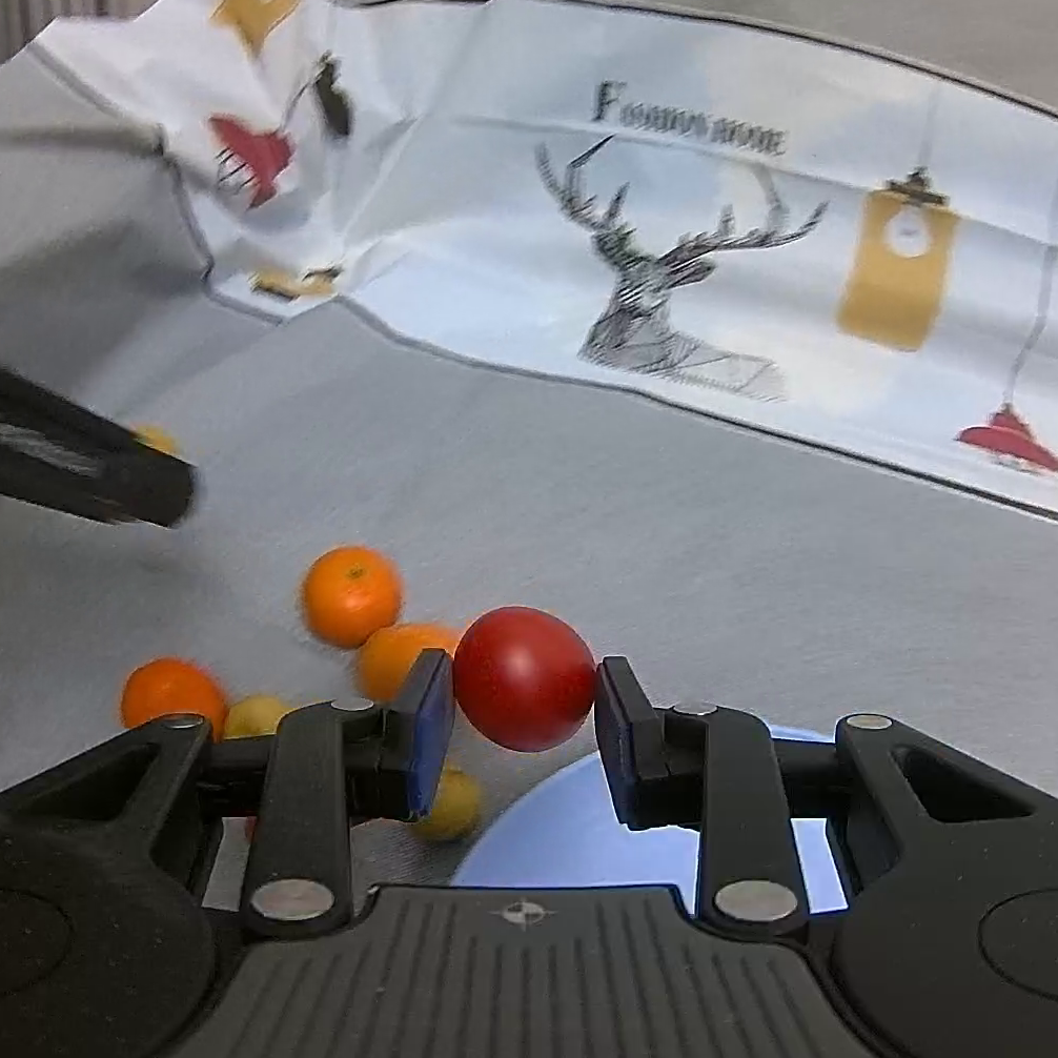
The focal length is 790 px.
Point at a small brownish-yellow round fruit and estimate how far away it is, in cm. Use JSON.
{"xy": [460, 819], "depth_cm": 23.7}
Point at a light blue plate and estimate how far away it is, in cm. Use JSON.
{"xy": [560, 838], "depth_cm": 23.8}
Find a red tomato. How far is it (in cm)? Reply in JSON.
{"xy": [524, 672], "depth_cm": 14.3}
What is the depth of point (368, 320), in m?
0.456
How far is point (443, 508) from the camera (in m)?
0.364
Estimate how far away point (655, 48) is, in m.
0.450
